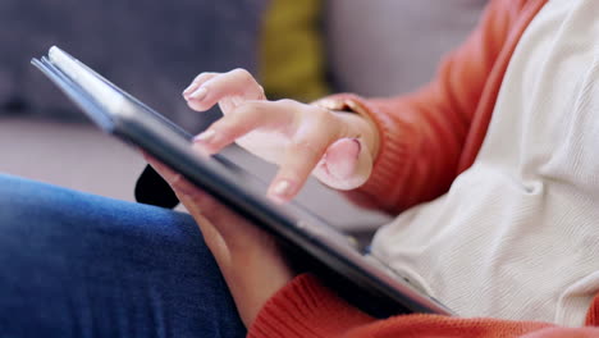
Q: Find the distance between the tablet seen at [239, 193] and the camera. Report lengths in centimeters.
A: 57.0 centimeters
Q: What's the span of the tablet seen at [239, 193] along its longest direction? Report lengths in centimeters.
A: 25.5 centimeters
